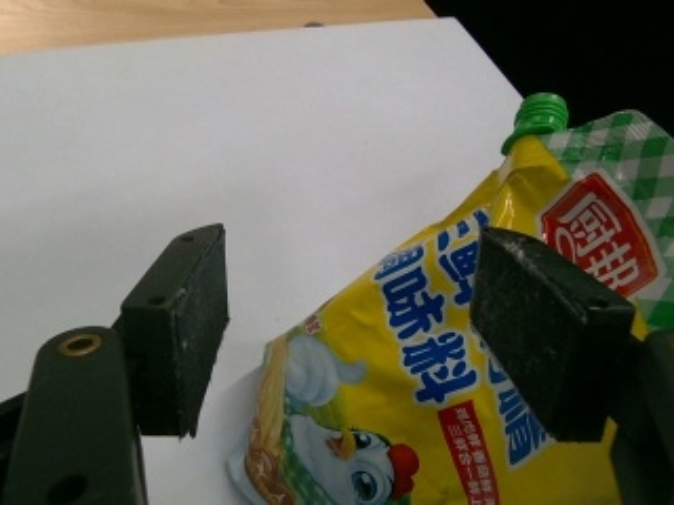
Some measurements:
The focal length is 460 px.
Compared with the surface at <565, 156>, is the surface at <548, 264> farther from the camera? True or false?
false

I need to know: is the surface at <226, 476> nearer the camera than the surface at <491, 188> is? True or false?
false

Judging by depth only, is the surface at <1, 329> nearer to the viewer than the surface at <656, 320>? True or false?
false

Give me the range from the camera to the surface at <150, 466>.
The surface at <150, 466> sits about 19.7 cm away.

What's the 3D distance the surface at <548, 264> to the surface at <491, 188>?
I get 8.6 cm.

